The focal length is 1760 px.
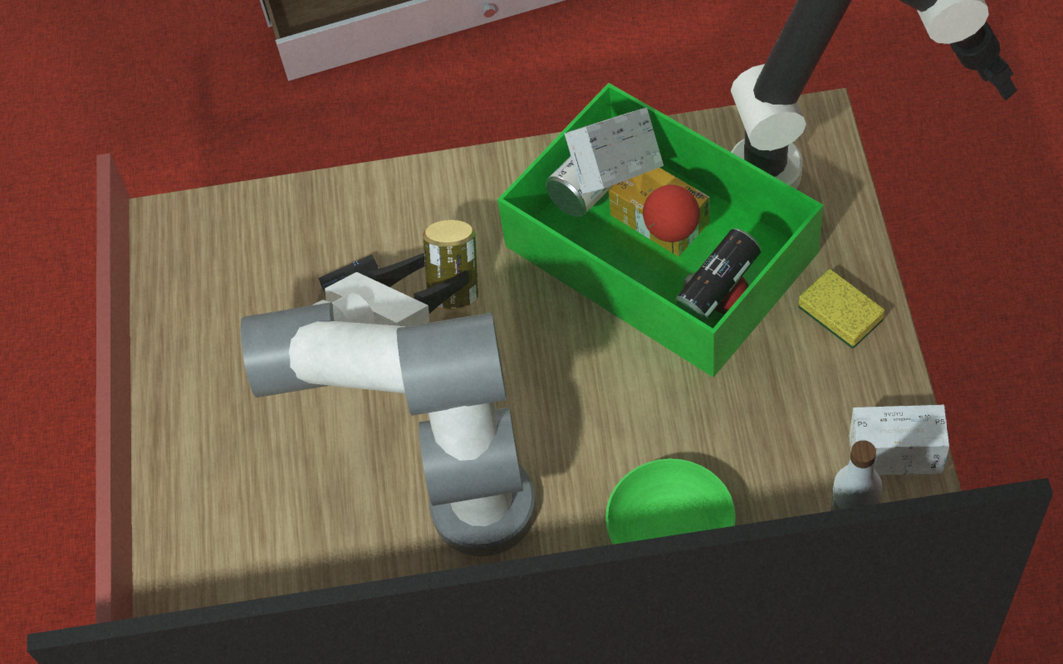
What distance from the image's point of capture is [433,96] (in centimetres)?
360.0

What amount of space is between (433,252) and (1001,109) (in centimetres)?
149.0

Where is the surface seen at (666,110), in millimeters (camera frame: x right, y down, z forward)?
(270, -443, 3530)

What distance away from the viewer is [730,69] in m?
3.571

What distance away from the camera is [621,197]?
2.563 meters

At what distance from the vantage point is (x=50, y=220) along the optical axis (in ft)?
11.544

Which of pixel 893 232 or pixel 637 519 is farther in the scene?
pixel 893 232

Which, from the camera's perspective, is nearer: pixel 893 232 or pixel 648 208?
pixel 648 208

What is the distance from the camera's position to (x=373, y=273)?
2463mm

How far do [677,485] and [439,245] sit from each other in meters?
0.469

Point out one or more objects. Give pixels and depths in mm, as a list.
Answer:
- can [451,259]: 2464 mm
- bowl [668,501]: 2374 mm

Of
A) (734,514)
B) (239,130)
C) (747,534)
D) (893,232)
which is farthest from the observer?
(239,130)

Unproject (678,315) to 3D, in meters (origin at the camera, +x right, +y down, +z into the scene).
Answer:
(0.201, -0.022, 2.402)

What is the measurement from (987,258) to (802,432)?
1029 millimetres

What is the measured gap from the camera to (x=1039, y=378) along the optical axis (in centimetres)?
314.7

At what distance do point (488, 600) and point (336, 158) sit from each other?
5.593 ft

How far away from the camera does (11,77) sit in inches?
146.60

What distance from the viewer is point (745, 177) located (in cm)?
253.7
